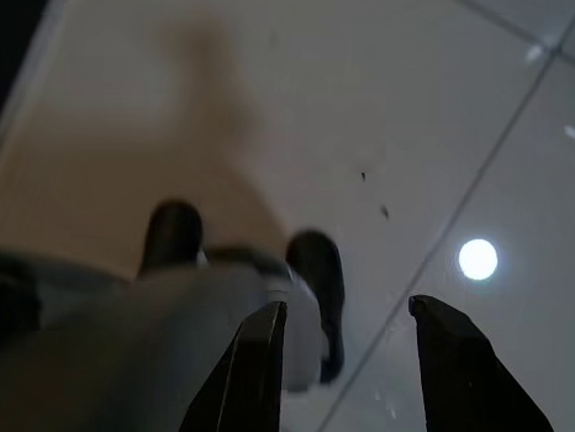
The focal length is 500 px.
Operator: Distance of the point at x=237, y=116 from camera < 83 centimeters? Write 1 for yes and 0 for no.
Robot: 1
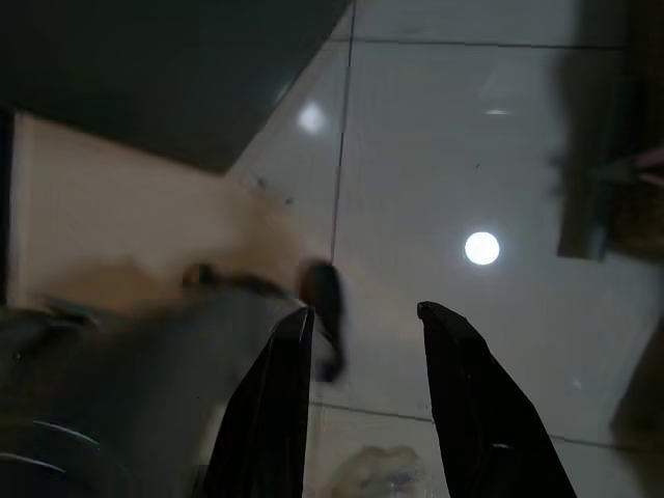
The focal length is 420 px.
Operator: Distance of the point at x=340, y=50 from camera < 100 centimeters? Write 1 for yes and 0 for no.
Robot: 1
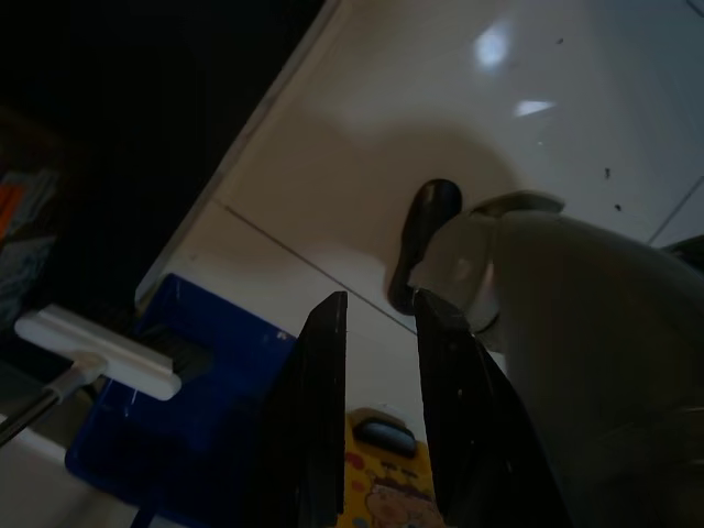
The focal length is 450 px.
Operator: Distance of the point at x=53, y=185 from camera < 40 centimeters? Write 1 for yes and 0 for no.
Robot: 0
